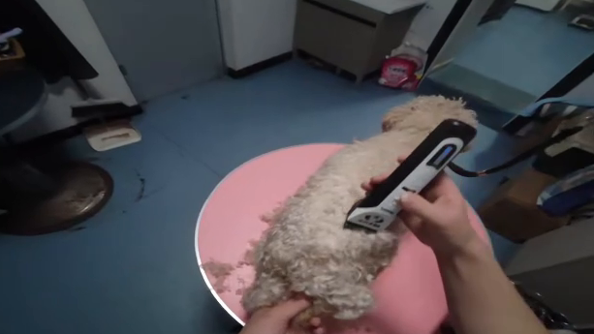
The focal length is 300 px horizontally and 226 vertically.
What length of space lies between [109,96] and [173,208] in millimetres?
966

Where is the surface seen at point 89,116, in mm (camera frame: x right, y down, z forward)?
(-1291, -407, 1921)

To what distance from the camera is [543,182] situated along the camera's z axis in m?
1.614

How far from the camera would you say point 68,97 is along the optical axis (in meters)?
1.672

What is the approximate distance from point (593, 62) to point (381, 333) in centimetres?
228.9

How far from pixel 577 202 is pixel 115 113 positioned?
264.8 centimetres

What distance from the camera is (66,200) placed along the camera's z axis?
62.92 inches

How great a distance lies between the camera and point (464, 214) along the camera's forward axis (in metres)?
0.302

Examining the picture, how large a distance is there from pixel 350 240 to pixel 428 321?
0.471 meters

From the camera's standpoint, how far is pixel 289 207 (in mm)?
383

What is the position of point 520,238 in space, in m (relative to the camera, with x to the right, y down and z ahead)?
(1.168, 0.502, 1.553)

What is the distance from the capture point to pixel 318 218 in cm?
34.4

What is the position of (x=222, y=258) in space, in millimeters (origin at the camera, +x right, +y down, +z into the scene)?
(-164, 267, 648)

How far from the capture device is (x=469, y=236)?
29.9 cm

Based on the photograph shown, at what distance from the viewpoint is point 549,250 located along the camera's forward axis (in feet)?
4.249

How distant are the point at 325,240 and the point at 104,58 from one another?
1969mm

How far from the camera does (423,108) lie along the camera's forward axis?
616 mm

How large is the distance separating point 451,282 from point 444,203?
12.4cm
